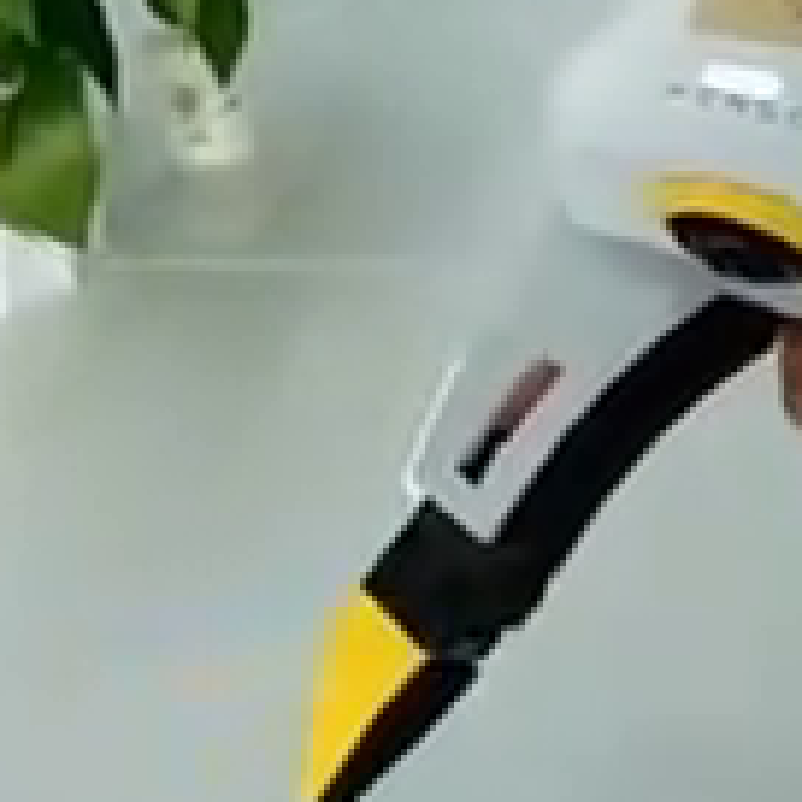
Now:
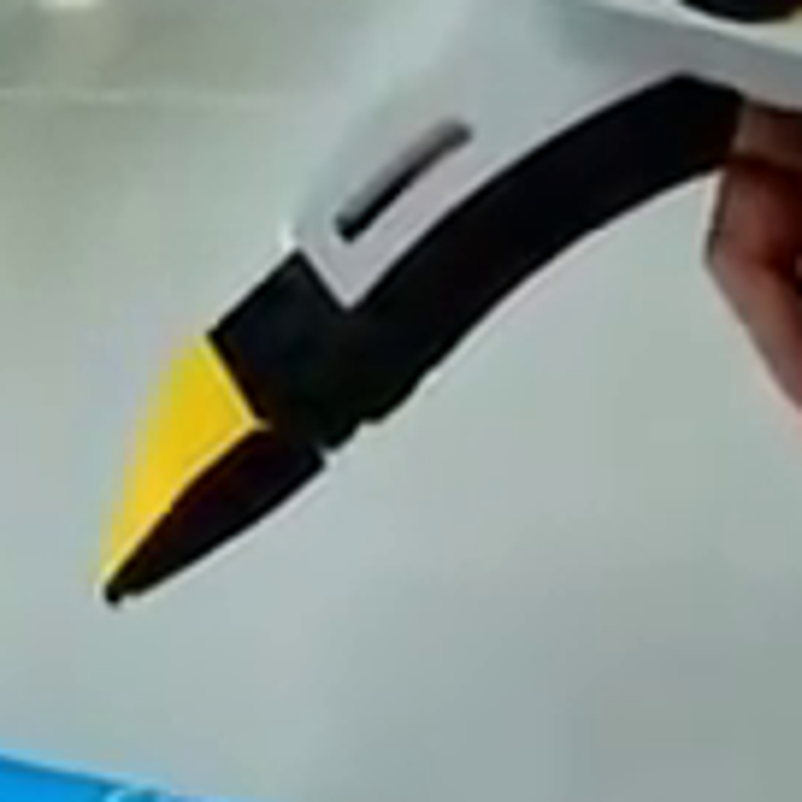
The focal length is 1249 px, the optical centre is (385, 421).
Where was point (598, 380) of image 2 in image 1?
[734, 551]
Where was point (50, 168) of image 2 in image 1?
[217, 346]
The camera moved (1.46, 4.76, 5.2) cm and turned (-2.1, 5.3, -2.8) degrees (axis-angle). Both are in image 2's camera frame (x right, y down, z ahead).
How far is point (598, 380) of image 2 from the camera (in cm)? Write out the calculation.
Match in image 1: (734, 551)
Lens distortion: too large to triangulate
Depth by eye: about 38.5 cm
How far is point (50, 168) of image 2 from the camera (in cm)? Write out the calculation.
Match in image 1: (217, 346)
Lens distortion: too large to triangulate
Depth by eye: about 51.7 cm
